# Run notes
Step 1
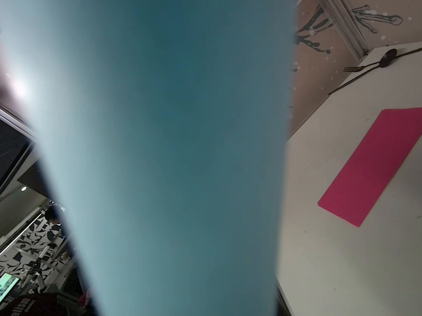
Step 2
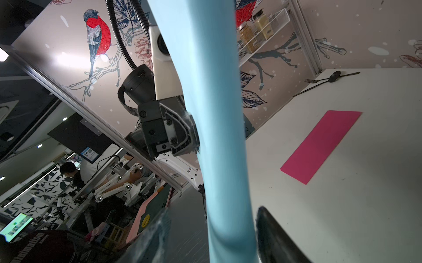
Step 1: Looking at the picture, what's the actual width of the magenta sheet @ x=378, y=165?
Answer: About 10.3 centimeters.
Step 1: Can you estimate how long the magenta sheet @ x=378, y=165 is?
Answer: About 29.8 centimeters.
